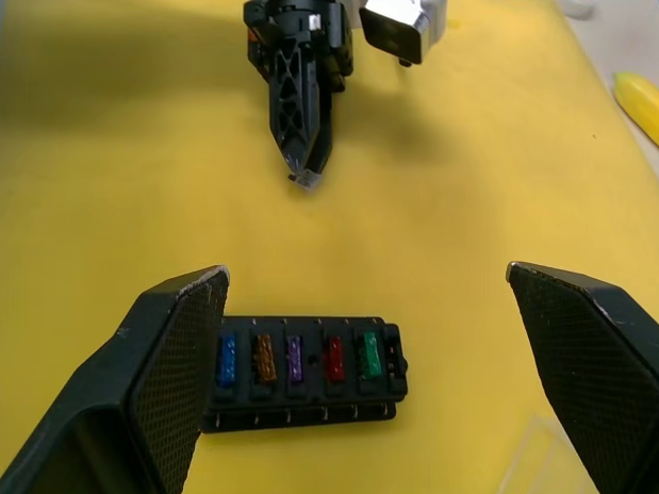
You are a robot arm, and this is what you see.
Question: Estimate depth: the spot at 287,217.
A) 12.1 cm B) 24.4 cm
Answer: B

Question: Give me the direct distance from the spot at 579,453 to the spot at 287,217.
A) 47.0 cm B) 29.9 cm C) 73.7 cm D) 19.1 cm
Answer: D

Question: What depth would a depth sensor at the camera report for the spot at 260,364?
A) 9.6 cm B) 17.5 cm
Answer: B

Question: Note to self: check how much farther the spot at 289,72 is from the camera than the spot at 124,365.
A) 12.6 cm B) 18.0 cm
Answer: B

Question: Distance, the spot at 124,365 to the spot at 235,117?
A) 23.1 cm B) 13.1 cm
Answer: A

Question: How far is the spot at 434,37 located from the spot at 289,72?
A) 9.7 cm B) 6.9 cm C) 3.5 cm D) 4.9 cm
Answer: A

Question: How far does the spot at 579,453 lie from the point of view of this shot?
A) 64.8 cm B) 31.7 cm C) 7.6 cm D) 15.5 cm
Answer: C

